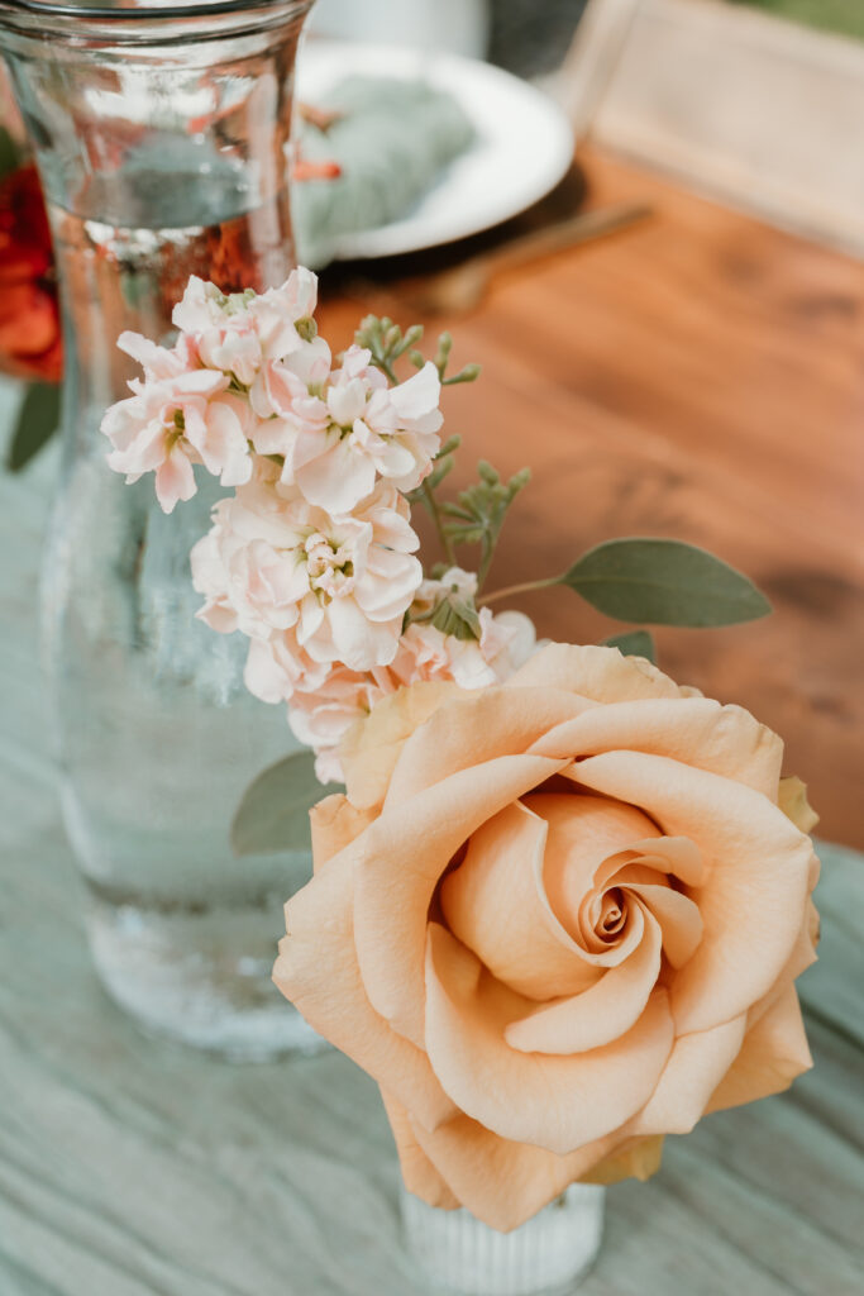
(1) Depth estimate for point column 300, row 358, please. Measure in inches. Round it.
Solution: 18
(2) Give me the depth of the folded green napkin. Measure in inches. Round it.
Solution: 50
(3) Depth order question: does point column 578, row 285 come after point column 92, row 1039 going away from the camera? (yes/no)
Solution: yes
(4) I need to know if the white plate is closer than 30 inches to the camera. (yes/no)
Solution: no
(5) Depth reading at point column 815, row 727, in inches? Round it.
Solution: 32
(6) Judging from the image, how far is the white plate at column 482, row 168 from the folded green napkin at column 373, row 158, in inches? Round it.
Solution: 5
